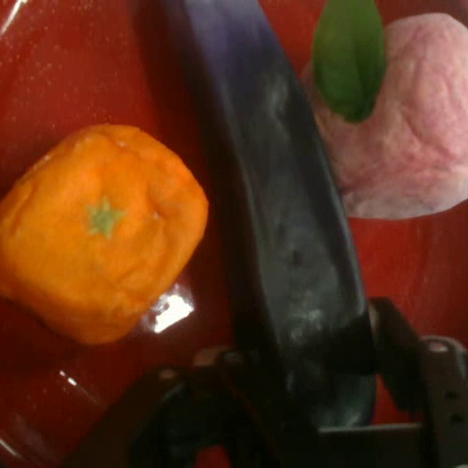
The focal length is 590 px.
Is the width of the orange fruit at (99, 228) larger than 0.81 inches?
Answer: Yes
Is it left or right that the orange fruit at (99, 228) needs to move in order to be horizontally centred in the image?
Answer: Right
